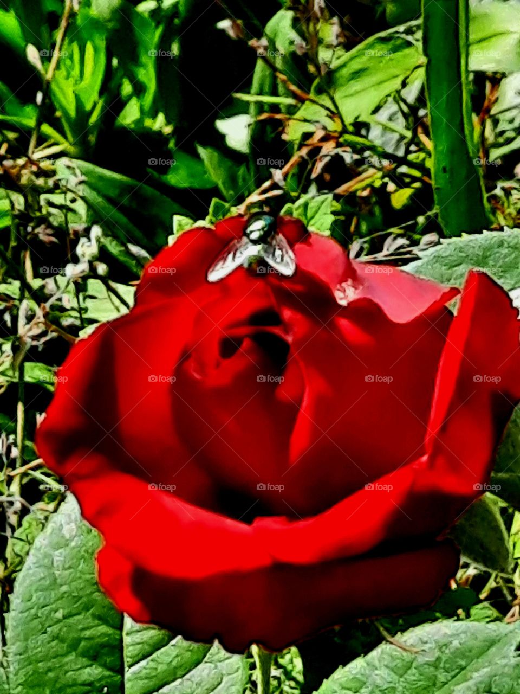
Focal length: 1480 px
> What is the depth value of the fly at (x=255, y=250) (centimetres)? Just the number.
19.9
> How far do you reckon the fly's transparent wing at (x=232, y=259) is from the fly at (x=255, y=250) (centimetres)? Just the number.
0.6
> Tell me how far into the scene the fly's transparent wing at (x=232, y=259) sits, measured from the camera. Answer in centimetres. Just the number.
20.3
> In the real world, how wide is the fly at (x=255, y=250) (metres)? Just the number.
0.011
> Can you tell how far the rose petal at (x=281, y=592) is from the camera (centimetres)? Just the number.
19.7
